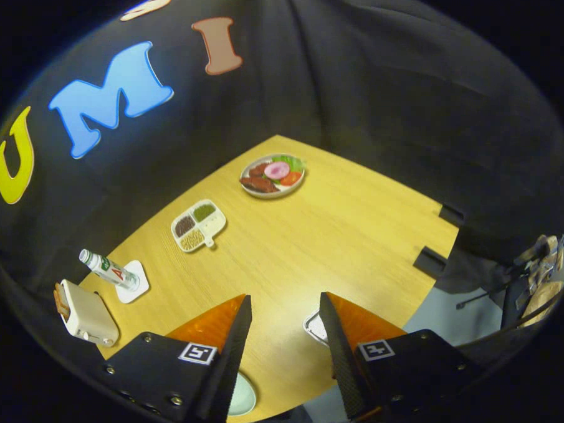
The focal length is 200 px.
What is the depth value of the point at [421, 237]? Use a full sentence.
The image puts the point at [421, 237] at a depth of 0.414 meters.
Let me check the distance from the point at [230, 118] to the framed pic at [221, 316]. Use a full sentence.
I don't see any framed pic in this image.
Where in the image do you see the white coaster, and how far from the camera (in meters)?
[136, 283], 0.431 meters
